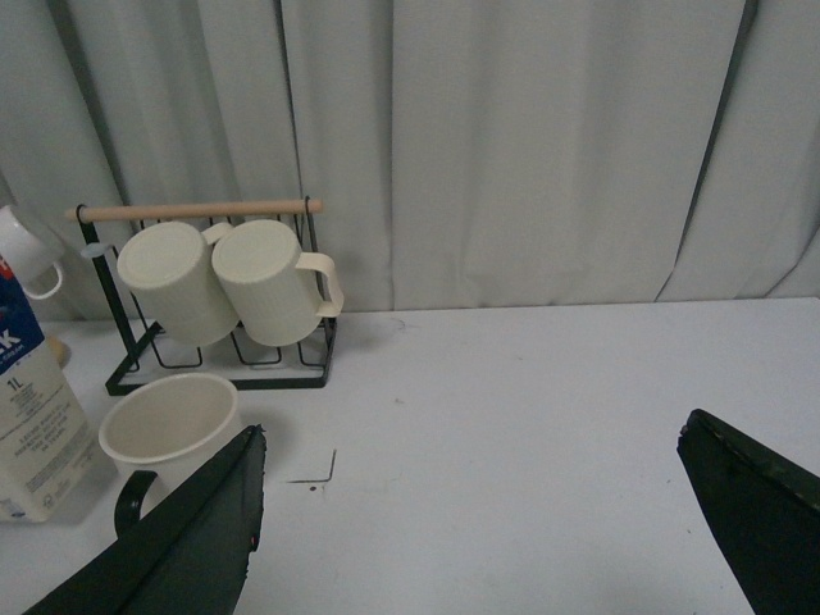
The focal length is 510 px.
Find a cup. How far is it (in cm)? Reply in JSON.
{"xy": [168, 422], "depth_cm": 40.4}
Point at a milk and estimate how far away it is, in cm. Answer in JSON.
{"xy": [32, 411], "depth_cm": 33.5}
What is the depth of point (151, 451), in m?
0.39
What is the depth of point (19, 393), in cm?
32.5
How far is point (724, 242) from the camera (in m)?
0.59
